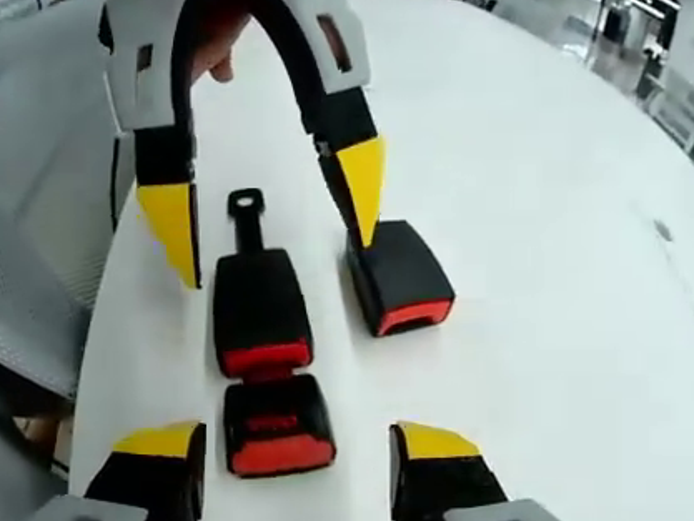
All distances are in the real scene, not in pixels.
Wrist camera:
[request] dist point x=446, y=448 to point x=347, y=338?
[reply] ~12.6 cm
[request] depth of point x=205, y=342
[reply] ~19.5 cm
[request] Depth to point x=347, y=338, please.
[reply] ~20.9 cm
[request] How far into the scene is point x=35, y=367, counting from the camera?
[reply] ~14.4 cm
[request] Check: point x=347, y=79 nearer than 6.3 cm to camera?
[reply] no
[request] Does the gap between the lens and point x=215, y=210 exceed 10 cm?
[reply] yes
